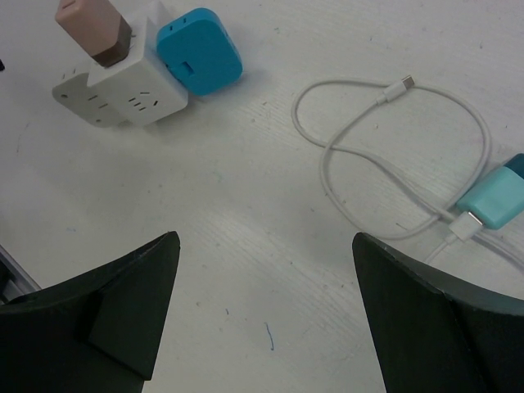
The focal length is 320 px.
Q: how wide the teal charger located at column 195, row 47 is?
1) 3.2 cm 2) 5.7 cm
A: 2)
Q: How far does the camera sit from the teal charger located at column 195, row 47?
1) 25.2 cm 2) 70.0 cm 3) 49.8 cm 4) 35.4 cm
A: 1)
